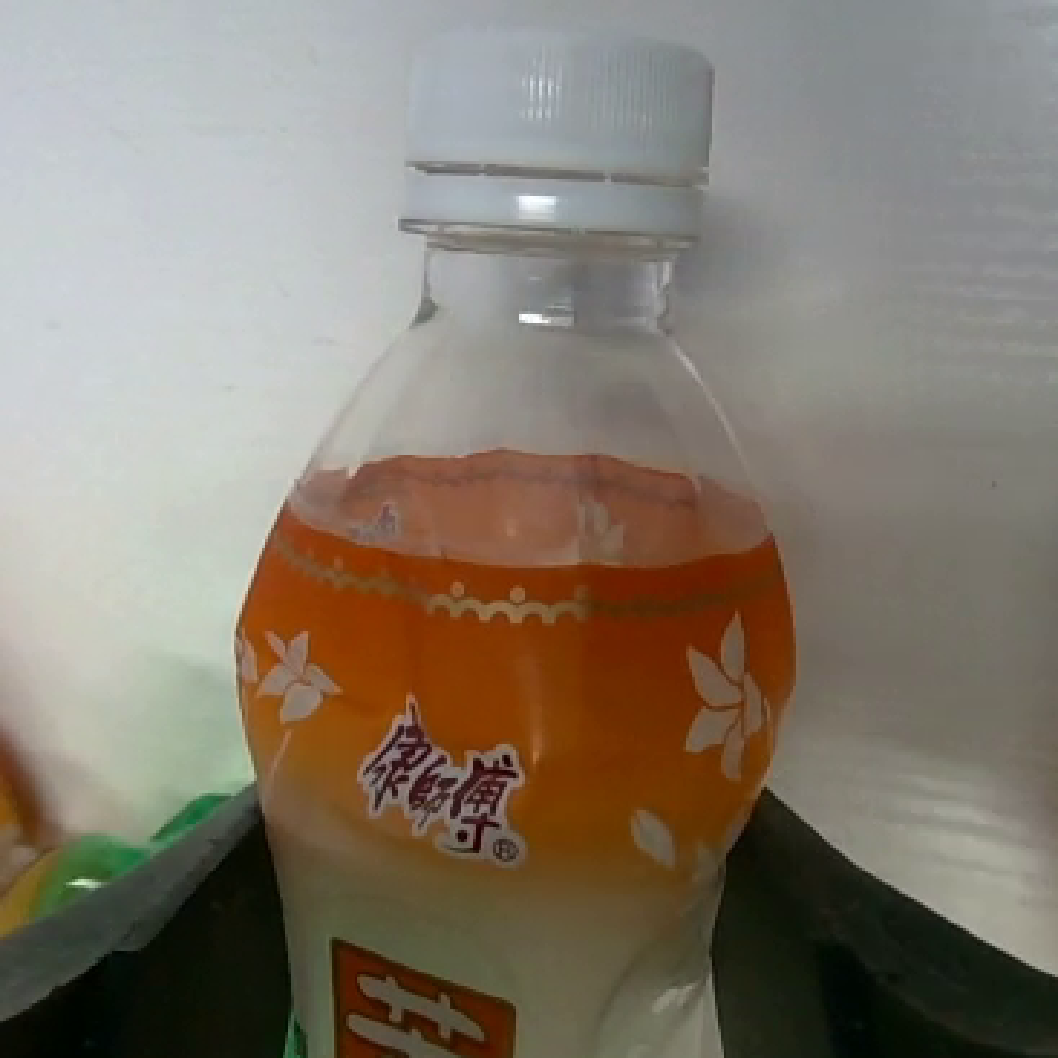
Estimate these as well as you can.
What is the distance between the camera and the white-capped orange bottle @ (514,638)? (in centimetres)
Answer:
10.3 centimetres.
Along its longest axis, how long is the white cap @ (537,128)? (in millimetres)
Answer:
29 millimetres.
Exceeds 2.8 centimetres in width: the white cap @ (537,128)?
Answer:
No.
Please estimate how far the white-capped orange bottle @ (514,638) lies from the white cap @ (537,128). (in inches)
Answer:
1.8 inches.
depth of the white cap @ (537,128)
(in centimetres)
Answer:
10.3 centimetres.
